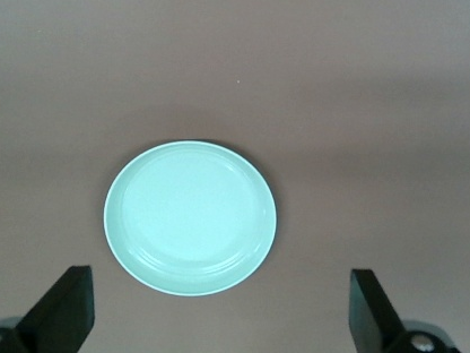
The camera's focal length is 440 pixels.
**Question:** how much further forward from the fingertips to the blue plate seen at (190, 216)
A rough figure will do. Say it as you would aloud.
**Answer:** Thirty-five centimetres.

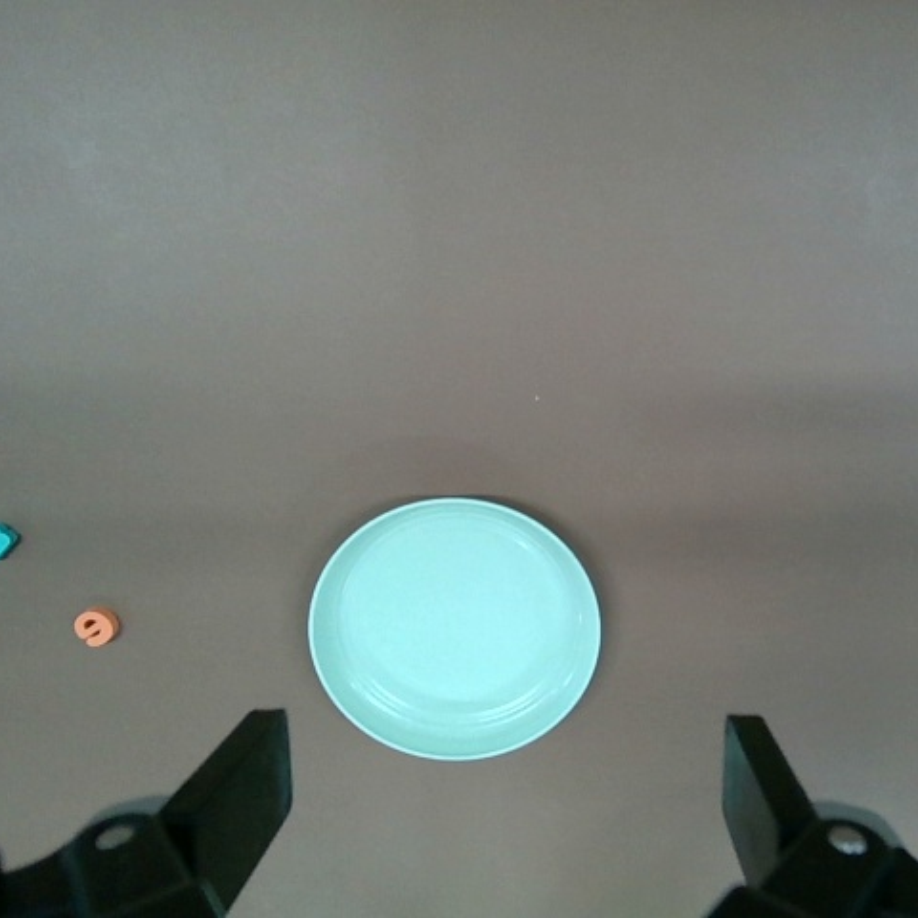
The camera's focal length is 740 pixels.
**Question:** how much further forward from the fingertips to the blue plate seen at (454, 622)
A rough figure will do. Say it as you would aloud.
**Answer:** Thirty-five centimetres.

